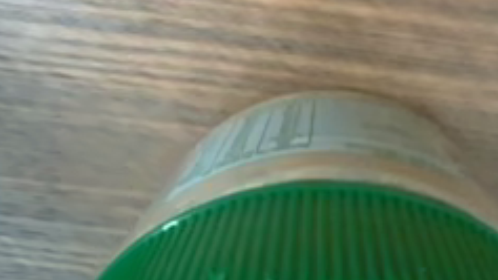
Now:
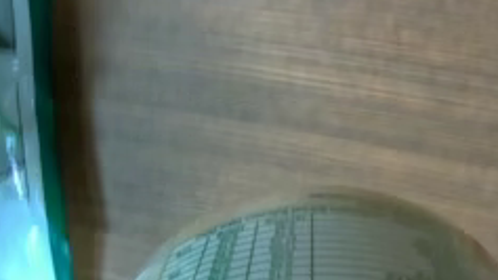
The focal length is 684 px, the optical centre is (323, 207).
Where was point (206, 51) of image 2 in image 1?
[92, 241]
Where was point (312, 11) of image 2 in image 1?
hidden
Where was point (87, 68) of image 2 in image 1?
out of view
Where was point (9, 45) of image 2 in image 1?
out of view
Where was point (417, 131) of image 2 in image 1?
out of view
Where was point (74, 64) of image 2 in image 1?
out of view
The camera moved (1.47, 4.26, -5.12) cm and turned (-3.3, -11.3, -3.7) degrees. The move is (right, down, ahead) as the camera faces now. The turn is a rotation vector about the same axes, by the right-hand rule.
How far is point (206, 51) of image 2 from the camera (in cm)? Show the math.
Same point in image 1: (92, 241)
Lens distortion: small
With the camera's turn undone = (92, 241) rotated by (3.3, 11.3, 3.7) degrees = (234, 191)
Parallax in y = 191 - 51 = 140 px
Pixels from centre = 191 - 207 = -16 px
Depth = (focal length * move down - pixels from centre * move ahead) / parallax = (684 * 4.26 - (-16) * (-5.12)) / 140 = (2913.84 - 81.92) / 140 = 2831.92 / 140 = 20.2 cm
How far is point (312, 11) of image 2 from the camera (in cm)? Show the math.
Same point in image 1: hidden, so can't triangulate
Depth: about 19.1 cm
